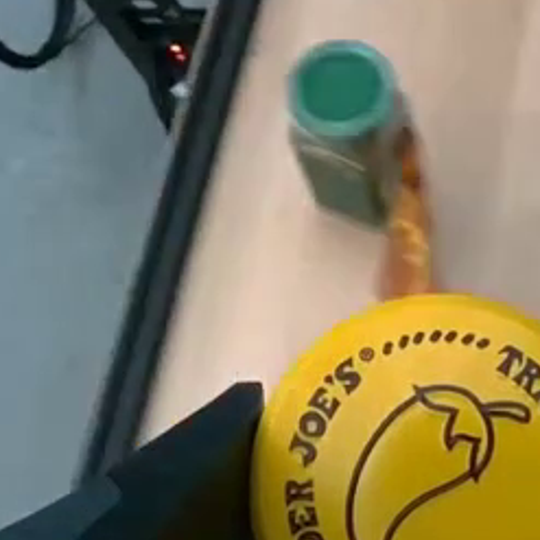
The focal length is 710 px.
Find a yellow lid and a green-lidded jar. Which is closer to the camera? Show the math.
Yellow lid: pixel (447, 468), depth ≈ 8.2 cm
Green-lidded jar: pixel (350, 121), depth ≈ 28.7 cm
Depths: 8.2 < 28.7
Answer: yellow lid
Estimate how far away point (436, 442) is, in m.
0.083
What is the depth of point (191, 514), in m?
0.067
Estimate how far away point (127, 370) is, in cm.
36.4
